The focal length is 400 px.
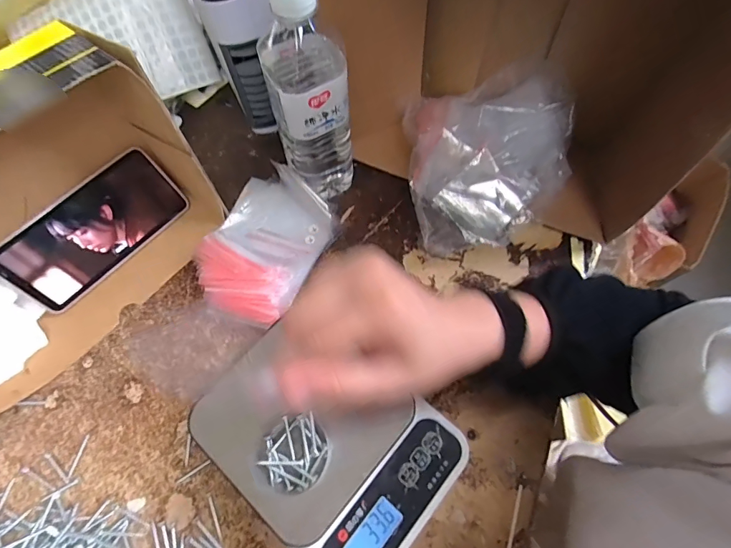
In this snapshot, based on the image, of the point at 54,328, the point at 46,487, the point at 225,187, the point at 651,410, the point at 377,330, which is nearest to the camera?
the point at 377,330

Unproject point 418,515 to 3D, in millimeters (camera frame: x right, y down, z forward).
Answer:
(39, 180, 300)

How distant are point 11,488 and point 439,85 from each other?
0.568 metres

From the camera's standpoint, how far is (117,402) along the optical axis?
358mm

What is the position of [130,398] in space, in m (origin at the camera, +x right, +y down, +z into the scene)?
(-0.209, 0.111, 0.359)

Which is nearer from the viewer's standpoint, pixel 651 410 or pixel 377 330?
pixel 377 330

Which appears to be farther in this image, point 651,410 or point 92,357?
point 92,357

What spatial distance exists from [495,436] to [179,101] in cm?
51.8

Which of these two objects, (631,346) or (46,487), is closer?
(631,346)

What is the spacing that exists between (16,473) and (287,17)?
0.421m

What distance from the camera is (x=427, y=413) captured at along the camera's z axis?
0.329m

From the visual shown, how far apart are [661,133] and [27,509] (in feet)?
2.118

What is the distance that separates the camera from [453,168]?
1.313 feet

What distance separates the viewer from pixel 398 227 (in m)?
0.429

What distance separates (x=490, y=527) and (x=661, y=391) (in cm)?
16.1

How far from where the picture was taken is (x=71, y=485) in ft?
1.083

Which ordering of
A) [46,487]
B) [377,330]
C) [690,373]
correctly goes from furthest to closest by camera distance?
[46,487] → [690,373] → [377,330]

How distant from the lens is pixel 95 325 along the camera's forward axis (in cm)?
39.4

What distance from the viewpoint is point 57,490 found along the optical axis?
0.328 m

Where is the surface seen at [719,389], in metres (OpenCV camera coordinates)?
(0.192, 0.063, 0.219)

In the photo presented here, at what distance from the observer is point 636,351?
0.947ft

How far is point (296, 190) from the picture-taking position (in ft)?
1.406

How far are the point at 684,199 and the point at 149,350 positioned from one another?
156.2 centimetres
